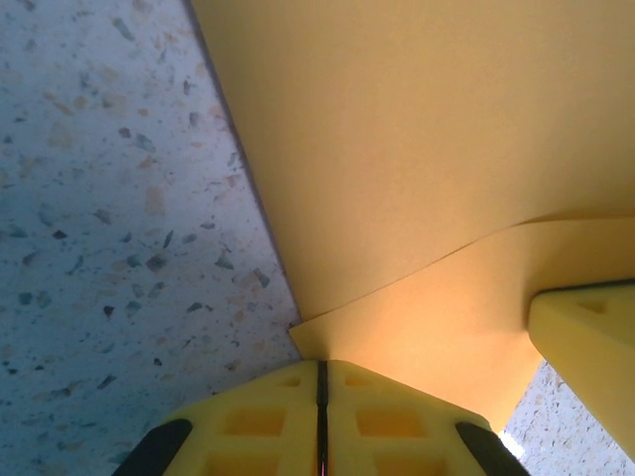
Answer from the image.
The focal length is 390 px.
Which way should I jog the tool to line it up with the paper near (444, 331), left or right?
right
